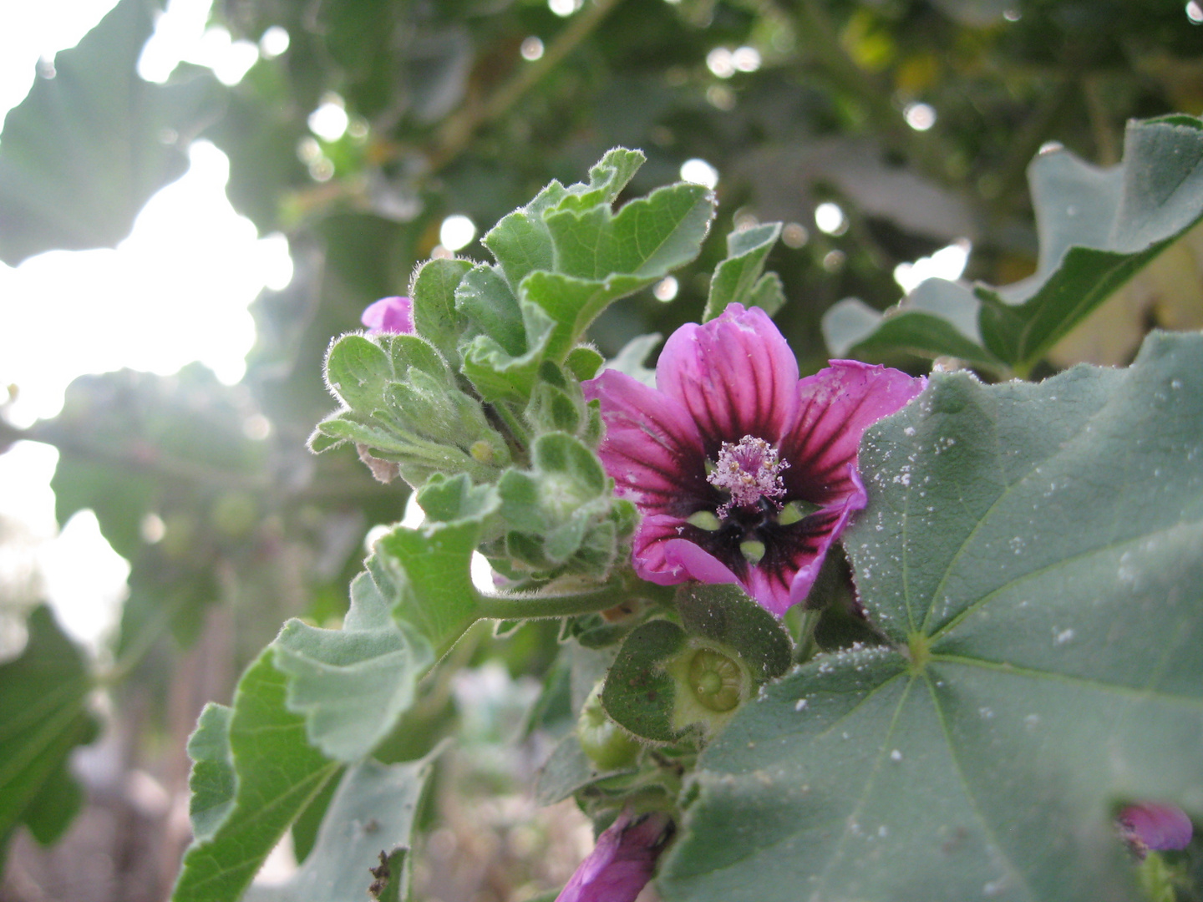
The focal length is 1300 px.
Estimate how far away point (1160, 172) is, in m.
0.154
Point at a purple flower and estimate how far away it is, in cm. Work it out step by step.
Location: (741, 456)
Edge pixels: (633, 554), (857, 362)
Size in the image = √((857 − 633)² + (554 − 362)²) = 295 px
Actual size ≈ 3.2 cm
Distance from the camera = focal length × actual size ÷ size in the image = 1300 × 3.2 ÷ 295 = 14.1 cm
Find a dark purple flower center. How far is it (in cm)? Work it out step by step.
Location: (752, 509)
Edge pixels: (738, 440), (763, 566)
Size in the image = √((763 − 738)² + (566 − 440)²) = 128 px
Actual size ≈ 1.4 cm
Distance from the camera = focal length × actual size ÷ size in the image = 1300 × 1.4 ÷ 128 = 14.2 cm
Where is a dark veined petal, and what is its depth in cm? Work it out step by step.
Location: (837, 425)
Edge pixels: (788, 494), (880, 366)
Size in the image = √((880 − 788)² + (494 − 366)²) = 158 px
Actual size ≈ 1.7 cm
Distance from the camera = focal length × actual size ÷ size in the image = 1300 × 1.7 ÷ 158 = 14.0 cm
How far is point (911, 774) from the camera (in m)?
0.114
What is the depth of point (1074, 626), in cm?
11.5
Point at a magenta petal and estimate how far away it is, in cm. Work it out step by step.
Location: (732, 374)
Edge pixels: (667, 341), (793, 409)
Size in the image = √((793 − 667)² + (409 − 341)²) = 143 px
Actual size ≈ 1.5 cm
Distance from the camera = focal length × actual size ÷ size in the image = 1300 × 1.5 ÷ 143 = 13.6 cm
